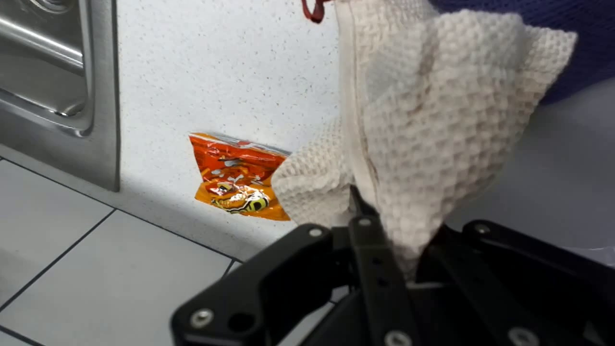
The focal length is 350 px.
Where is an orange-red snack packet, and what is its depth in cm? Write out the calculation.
Position in the image: (238, 164)
Opposite edges: (234, 213), (245, 141)
Size in the image = sqrt((245 - 234)^2 + (213 - 141)^2) = 73 px
True size: about 8.6 cm
Distance = focal length * true size / size in the image = 350 * 8.6 / 73 = 41.2 cm
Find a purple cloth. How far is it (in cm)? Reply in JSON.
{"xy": [584, 17], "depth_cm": 26.5}
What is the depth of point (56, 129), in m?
0.49
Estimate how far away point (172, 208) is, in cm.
51.6
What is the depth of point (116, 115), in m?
0.45
